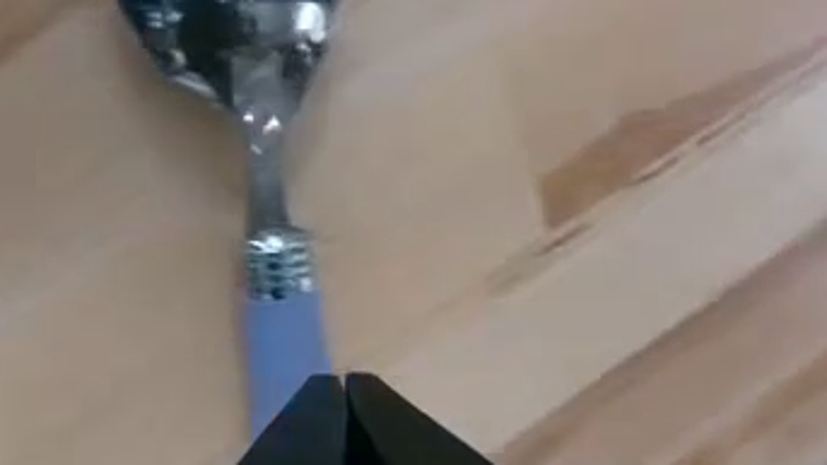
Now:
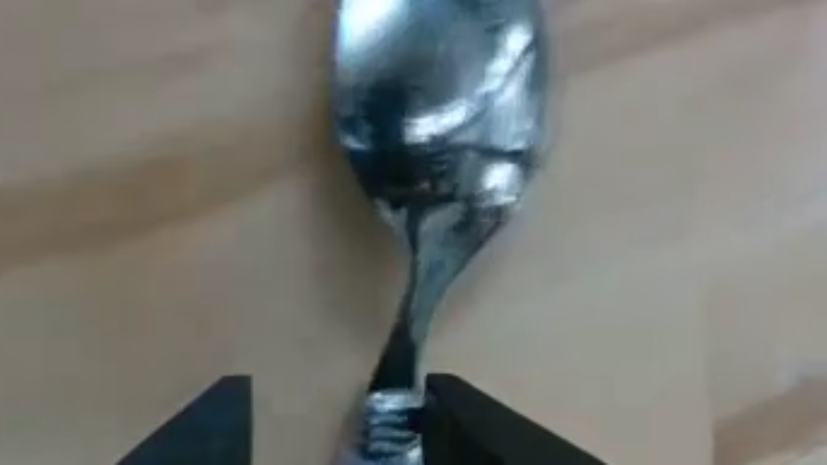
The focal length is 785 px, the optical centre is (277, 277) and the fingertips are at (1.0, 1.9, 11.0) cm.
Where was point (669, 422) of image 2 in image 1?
[495, 189]
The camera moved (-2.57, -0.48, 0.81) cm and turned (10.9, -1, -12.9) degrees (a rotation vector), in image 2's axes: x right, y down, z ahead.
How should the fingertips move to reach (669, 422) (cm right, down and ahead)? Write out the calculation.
Match in image 1: (495, 189)
Lens distortion: small
Corrected for the turn = (495, 189) rotated by (-10.9, 1, 12.9) degrees = (508, 390)
Parallax in x = 508 - 669 = -161 px
Pixels from centre = 508 - 277 = 231 px
Depth = (focal length * move right - pixels from centre * move ahead) / parallax = (785 * (-2.57) - 231 * 0.81) / (-161) = (-2017.45 - 187.11) / (-161) = -2204.56 / (-161) = 13.7 cm
Right of the camera = (x - centre x) * depth / focal length = (669 - 277) * 13.7 / 785 = 6.8 cm
Down from the camera = (y - centre y) * depth / focal length = (422 - 277) * 13.7 / 785 = 2.5 cm
From the fingertips = (right, down, depth) - fingertips = (6.8, 2.5, 13.7) - (1.0, 1.9, 11.0) = (5.8, 0.6, 2.7) cm
Between the fingers? no
